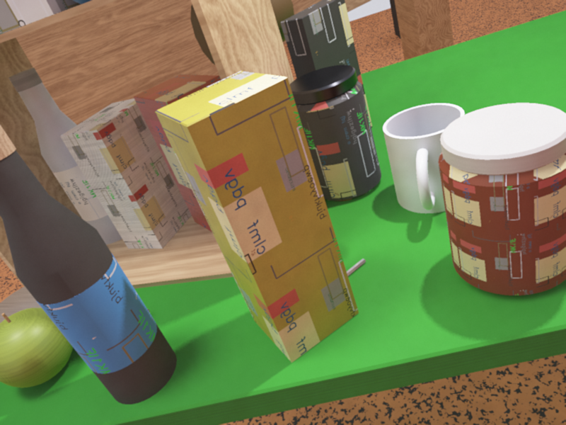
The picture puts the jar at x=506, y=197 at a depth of 0.290 m.
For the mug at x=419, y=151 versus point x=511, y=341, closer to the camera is point x=511, y=341.
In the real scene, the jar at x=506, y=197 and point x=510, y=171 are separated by 0.018 m, point to point.
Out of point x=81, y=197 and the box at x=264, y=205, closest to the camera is the box at x=264, y=205.
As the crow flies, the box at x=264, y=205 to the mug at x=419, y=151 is 0.192 m.
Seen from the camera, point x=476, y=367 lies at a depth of 0.327 m.
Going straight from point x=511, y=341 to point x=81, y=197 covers 0.502 m.
